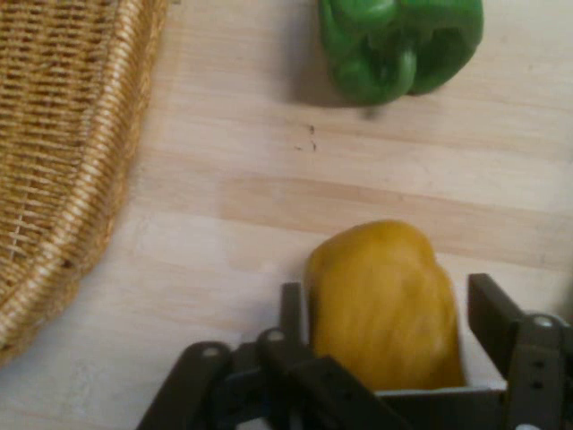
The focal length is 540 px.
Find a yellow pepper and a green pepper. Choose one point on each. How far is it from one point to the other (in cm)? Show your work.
Yellow pepper: pixel (384, 305), depth ≈ 16.2 cm
Green pepper: pixel (398, 44), depth ≈ 21.6 cm
Offset in the image plane ≈ 9.6 cm
Depth offset = 21.6 − 16.2 = 5.4 cm
Straight-line distance = √(offset in the image plane² + depth offset²) = √(9.6² + 5.4²) = 11.0 cm
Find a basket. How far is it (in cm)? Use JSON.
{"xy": [53, 151], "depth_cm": 25.9}
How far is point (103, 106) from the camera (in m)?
0.20
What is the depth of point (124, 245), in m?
0.25
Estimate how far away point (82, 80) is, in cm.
26.5
